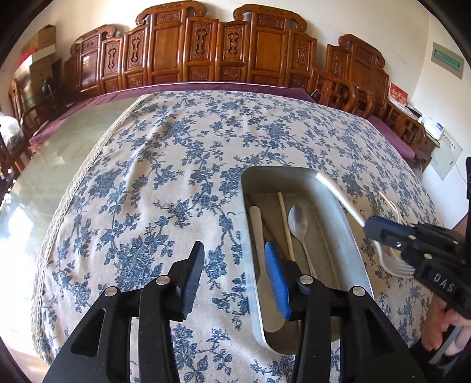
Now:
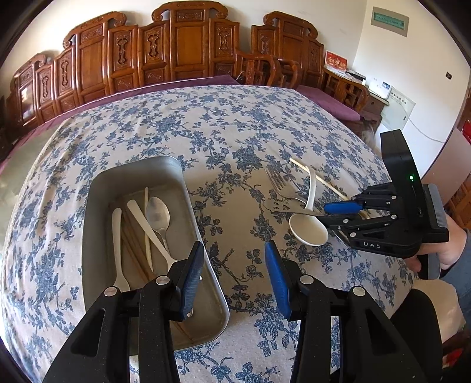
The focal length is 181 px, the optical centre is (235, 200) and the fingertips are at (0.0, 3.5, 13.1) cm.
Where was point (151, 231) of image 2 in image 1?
[290, 236]
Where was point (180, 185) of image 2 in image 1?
[312, 198]
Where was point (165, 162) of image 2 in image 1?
[308, 174]
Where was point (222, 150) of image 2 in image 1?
[333, 173]
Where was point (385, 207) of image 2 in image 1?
[447, 248]
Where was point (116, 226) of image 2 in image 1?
[256, 224]
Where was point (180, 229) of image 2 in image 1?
[314, 240]
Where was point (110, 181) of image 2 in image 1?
[253, 178]
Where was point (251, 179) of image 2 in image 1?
[357, 204]
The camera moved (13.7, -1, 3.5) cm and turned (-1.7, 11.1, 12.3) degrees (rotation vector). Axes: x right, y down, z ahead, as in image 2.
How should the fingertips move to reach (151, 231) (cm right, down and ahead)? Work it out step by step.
Match in image 1: (290, 236)
Lens distortion: too large to triangulate
Depth by eye ≈ 19.3 cm
Right of the camera ≈ -9.7 cm
Down from the camera ≈ 3.6 cm
From the fingertips = (right, down, depth) − fingertips = (-9.7, 3.6, 19.3) − (0.0, 3.5, 13.1) = (-9.7, 0.1, 6.2) cm
Between the fingers? no
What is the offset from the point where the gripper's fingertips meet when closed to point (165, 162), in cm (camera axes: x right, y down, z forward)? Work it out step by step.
Match in image 1: (308, 174)
Lens distortion: too large to triangulate
Depth by eye ≈ 21.6 cm
Right of the camera ≈ -8.9 cm
Down from the camera ≈ -4.9 cm
From the fingertips = (right, down, depth) − fingertips = (-8.9, -4.9, 21.6) − (0.0, 3.5, 13.1) = (-8.9, -8.4, 8.5) cm
Between the fingers? no
